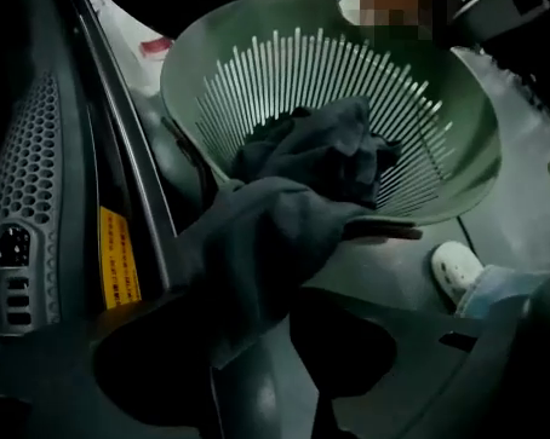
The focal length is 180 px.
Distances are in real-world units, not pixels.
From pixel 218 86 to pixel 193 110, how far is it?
90 millimetres

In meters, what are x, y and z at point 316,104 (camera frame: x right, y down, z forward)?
(0.100, -0.252, 0.365)

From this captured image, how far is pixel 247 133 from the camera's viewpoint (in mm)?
366

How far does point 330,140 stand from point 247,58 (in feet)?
0.607

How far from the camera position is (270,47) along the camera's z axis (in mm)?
231

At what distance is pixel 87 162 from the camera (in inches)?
3.12

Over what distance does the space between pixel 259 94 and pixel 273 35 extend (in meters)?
0.113

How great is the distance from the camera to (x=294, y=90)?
32.9 cm

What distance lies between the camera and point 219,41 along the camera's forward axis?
0.554ft

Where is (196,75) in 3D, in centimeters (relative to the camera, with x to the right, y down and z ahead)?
(-8.4, -16.5, 16.0)

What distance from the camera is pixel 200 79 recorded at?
170 millimetres

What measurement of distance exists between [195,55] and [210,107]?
0.071 m

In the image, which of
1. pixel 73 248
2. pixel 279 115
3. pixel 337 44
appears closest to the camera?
pixel 73 248

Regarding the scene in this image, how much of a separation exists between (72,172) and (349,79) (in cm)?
41.6

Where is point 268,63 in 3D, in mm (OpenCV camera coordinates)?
(-2, -269, 255)

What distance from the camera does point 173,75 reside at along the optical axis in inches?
4.55

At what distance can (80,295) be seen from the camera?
0.184 ft

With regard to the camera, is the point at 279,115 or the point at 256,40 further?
the point at 279,115

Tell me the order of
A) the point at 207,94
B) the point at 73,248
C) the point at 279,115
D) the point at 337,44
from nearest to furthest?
the point at 73,248, the point at 207,94, the point at 337,44, the point at 279,115

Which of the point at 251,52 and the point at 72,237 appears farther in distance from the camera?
the point at 251,52

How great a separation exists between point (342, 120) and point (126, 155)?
0.887 ft

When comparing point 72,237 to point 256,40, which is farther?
point 256,40

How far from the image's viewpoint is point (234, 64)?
0.707ft
